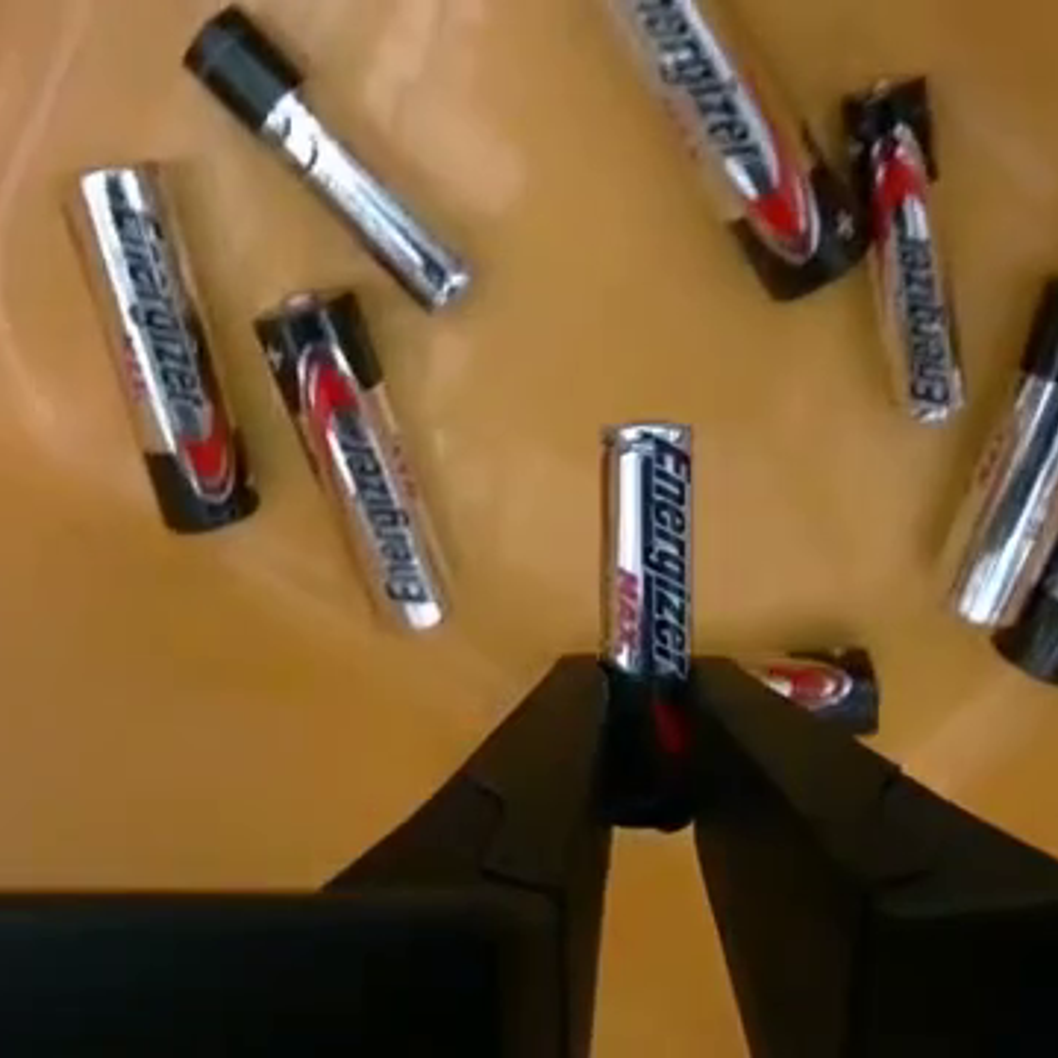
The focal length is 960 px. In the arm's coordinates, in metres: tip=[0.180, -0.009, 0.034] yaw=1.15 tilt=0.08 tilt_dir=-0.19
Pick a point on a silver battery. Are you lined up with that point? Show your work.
Silver battery: at (645, 545)
Where the gripper would land: (645, 705)
Offset right in the image ≈ 0.000 m
Offset up in the image ≈ 0.021 m
Image right, in the arm's axes = (cos(yaw), sin(yaw)) = (cos(1.15), sin(1.15)) = (0.408, 0.913)
Image up, in the arm's axes = (-sin(yaw), cos(yaw)) = (-0.913, 0.408)
Move = offset right × image right + offset up × image up = 0.000 × (0.408, 0.913) + 0.021 × (-0.913, 0.408) = (-0.019, 0.009) m
Goal = tip + move = (0.180, -0.009) + (-0.019, 0.009) = (0.161, 0.000) m
Length of the move = √((-0.019)² + 0.009²) = 0.021 m
Lined up (within 0.02 m)? 0.021 ≥ 0.02, so no
